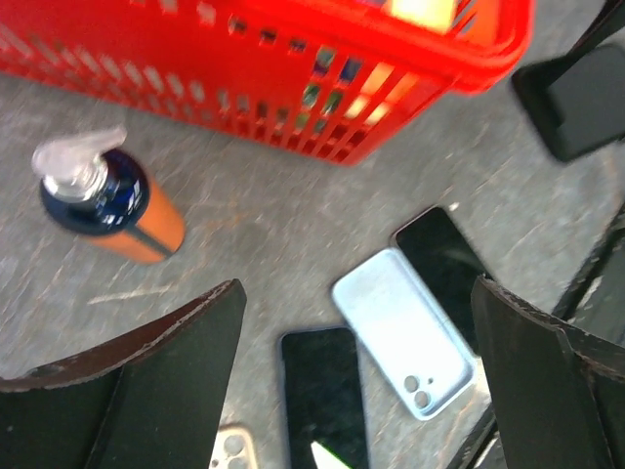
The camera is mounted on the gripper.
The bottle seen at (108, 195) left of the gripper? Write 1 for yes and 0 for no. 1
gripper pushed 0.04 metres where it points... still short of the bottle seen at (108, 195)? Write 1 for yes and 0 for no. 1
